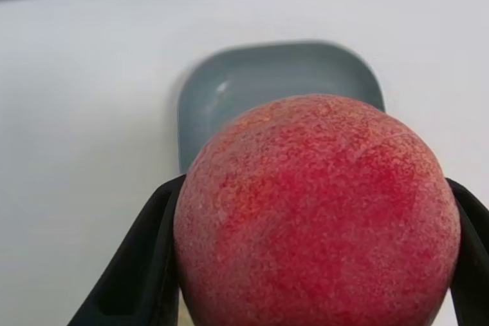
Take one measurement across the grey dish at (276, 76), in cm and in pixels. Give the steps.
Real size ≈ 13.0 cm
Opposite edges: (177, 120), (364, 61)
Apparent size = sqrt((364 - 177)^2 + (120 - 61)^2) = 196 px
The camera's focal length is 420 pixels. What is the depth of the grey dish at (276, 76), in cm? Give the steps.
Depth = focal length * real size / apparent size = 420 * 13.0 / 196 = 27.9 cm
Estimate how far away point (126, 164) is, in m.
0.288
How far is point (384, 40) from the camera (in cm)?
30.4
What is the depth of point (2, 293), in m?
0.274
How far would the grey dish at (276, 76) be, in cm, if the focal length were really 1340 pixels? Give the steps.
Depth = focal length * real size / apparent size = 1340 * 13.0 / 196 = 88.9 cm
